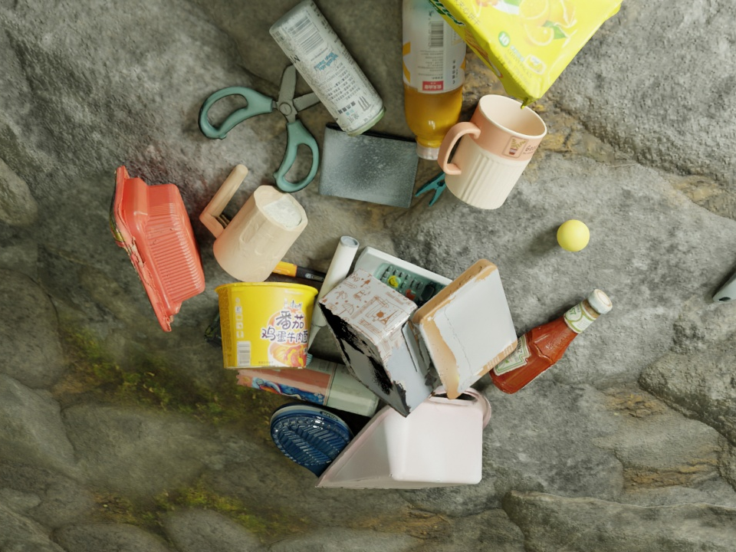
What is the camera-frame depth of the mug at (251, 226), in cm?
91.4
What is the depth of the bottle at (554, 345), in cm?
98.8
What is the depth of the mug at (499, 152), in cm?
80.2
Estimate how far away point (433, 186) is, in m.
0.877
